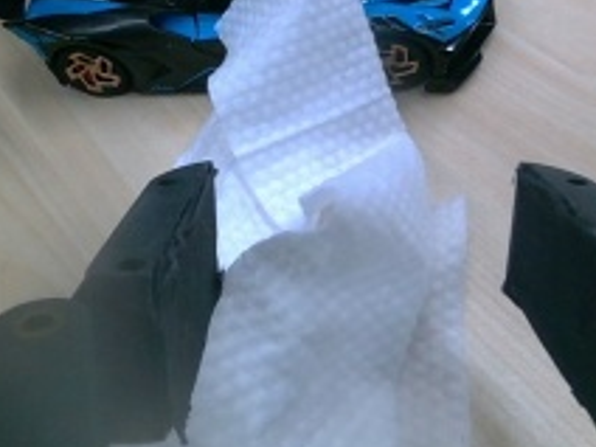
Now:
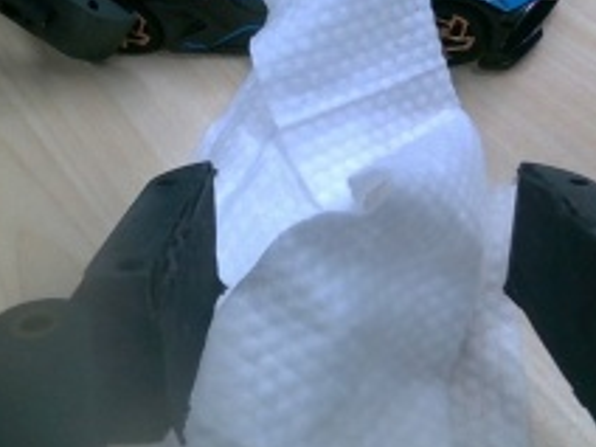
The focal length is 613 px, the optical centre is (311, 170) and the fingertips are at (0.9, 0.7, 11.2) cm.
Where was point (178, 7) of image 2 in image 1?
[144, 54]
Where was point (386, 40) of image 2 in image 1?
[333, 74]
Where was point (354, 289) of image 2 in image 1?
[307, 300]
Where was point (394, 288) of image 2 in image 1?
[344, 298]
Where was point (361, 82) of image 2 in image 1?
[311, 113]
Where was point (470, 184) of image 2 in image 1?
[412, 199]
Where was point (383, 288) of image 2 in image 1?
[334, 298]
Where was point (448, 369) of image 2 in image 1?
[396, 371]
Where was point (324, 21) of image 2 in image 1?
[275, 59]
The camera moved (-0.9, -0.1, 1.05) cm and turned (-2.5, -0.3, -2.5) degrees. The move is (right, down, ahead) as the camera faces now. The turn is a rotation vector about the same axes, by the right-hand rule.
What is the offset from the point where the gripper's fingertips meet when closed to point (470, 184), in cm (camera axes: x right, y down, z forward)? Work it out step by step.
Match in image 1: (412, 199)
Lens distortion: small
With the camera's turn undone = (412, 199) rotated by (2.5, 0.3, 2.5) degrees = (414, 177)
Parallax in x = 414 - 470 = -56 px
Pixels from centre = 414 - 311 = 103 px
Depth = (focal length * move right - pixels from centre * move ahead) / parallax = (613 * (-0.9) - 103 * 1.05) / (-56) = (-551.7 - 108.15) / (-56) = -659.85 / (-56) = 11.8 cm
Right of the camera = (x - centre x) * depth / focal length = (470 - 311) * 11.8 / 613 = 3.1 cm
Down from the camera = (y - centre y) * depth / focal length = (184 - 170) * 11.8 / 613 = 0.3 cm
From the fingertips = (right, down, depth) - fingertips = (3.1, 0.3, 11.8) - (0.9, 0.7, 11.2) = (2.2, -0.4, 0.6) cm
Is that point where the fingertips would close? maybe
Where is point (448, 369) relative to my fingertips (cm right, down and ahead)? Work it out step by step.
Match in image 1: (396, 371)
Lens distortion: small
With the camera's turn undone = (396, 371) rotated by (2.5, 0.3, 2.5) degrees = (390, 345)
Parallax in x = 390 - 448 = -58 px
Pixels from centre = 390 - 311 = 79 px
Depth = (focal length * move right - pixels from centre * move ahead) / parallax = (613 * (-0.9) - 79 * 1.05) / (-58) = (-551.7 - 82.95) / (-58) = -634.65 / (-58) = 10.9 cm
Right of the camera = (x - centre x) * depth / focal length = (448 - 311) * 10.9 / 613 = 2.4 cm
Down from the camera = (y - centre y) * depth / focal length = (369 - 170) * 10.9 / 613 = 3.5 cm
From the fingertips = (right, down, depth) - fingertips = (2.4, 3.5, 10.9) - (0.9, 0.7, 11.2) = (1.5, 2.8, -0.3) cm
Is that point where the fingertips would close? no
